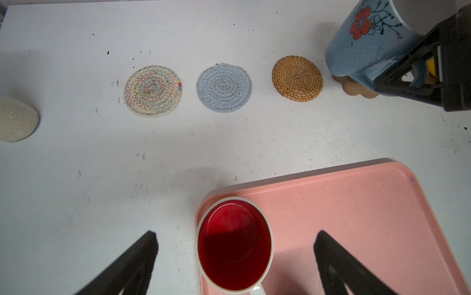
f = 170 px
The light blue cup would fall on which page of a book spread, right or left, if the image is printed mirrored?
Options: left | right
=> left
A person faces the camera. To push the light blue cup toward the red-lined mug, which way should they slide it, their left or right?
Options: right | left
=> right
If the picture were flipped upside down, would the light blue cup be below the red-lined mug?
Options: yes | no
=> yes
